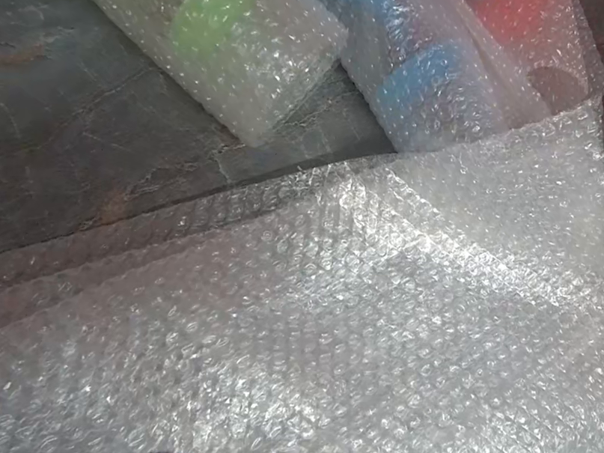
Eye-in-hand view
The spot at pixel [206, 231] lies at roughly 31.9 centimeters from the camera.
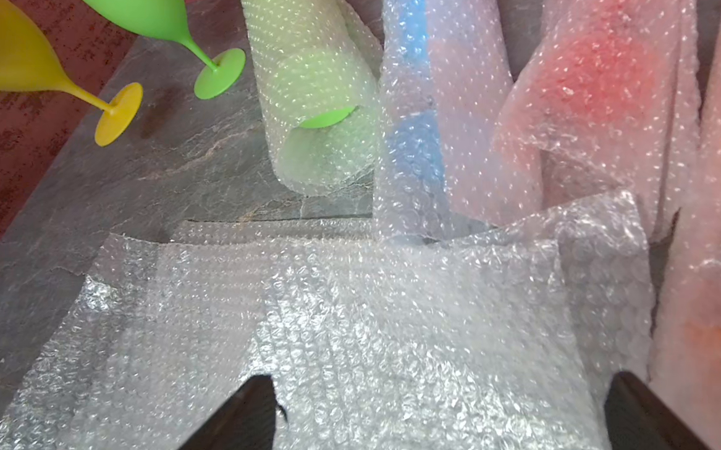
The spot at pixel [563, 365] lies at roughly 17.3 centimeters from the camera.
